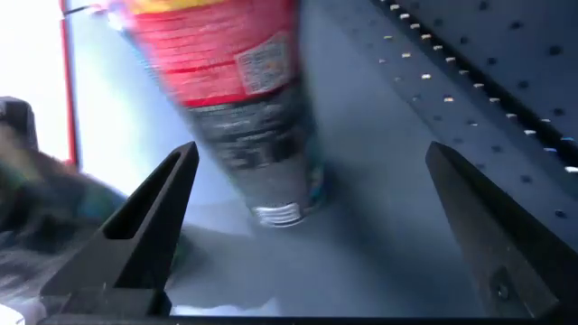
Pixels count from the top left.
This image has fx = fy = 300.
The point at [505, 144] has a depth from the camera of 19.0 cm.
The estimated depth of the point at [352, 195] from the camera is 23.6 cm.
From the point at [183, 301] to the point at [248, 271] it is 5.2 cm.
